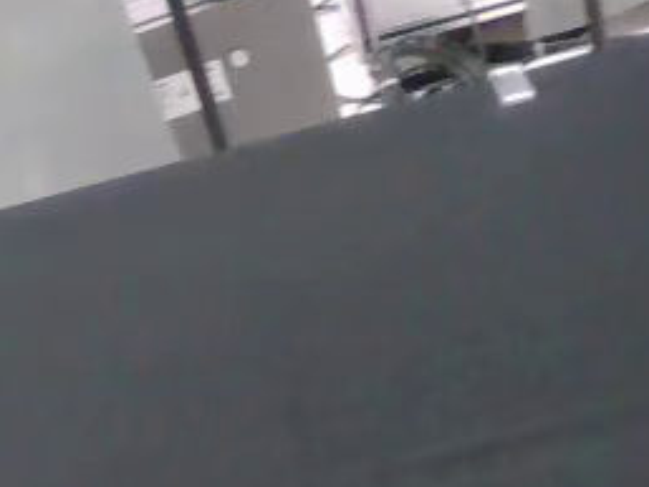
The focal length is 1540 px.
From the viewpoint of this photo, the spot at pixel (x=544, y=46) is 238.5 cm away.
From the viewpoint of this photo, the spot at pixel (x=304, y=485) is 59.0 cm away.
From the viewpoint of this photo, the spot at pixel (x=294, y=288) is 72.6 cm away.
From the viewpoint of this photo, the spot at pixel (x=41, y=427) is 66.8 cm away.
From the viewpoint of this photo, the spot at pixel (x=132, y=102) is 201.1 cm away.
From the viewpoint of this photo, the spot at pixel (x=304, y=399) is 64.2 cm away.
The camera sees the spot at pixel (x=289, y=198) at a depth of 80.9 cm.
